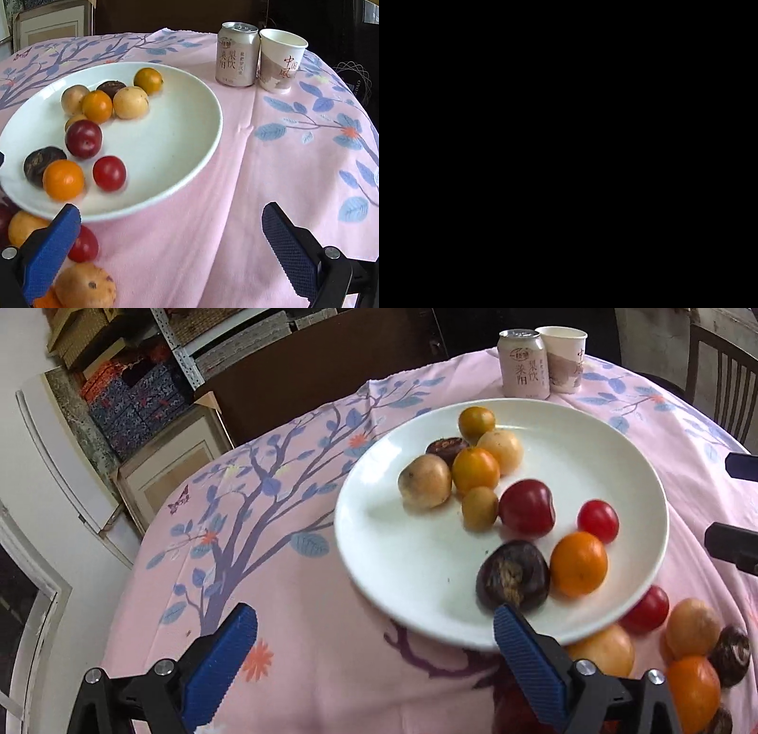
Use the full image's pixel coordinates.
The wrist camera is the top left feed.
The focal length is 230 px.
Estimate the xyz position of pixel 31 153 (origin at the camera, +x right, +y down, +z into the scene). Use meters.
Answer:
(-0.158, 0.002, 0.190)

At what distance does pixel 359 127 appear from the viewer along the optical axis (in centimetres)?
24.4

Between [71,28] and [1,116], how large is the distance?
3.243ft

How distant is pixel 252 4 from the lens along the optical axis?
2.816ft

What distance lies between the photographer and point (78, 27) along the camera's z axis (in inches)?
38.24

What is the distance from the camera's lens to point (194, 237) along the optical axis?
17.3 cm

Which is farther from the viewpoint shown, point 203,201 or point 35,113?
point 35,113

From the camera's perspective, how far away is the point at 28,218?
0.473ft

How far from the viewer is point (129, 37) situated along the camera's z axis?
46.5 centimetres

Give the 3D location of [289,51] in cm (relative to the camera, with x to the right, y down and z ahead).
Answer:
(13.7, -13.4, 26.1)

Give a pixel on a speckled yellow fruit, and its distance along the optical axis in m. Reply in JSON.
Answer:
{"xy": [86, 291], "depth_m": 0.112}

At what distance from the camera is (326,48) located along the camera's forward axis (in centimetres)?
83.4

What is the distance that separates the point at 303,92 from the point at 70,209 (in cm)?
34.5

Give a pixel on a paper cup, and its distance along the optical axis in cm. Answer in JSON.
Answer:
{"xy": [281, 59], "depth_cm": 27.6}

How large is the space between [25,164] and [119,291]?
149mm

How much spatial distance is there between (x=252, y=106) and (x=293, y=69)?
0.087 metres

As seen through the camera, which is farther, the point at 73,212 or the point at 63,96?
the point at 63,96

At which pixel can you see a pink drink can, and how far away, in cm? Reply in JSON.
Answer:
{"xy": [237, 54], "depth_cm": 29.3}

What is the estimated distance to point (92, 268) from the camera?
5.07 inches

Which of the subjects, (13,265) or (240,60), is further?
(240,60)
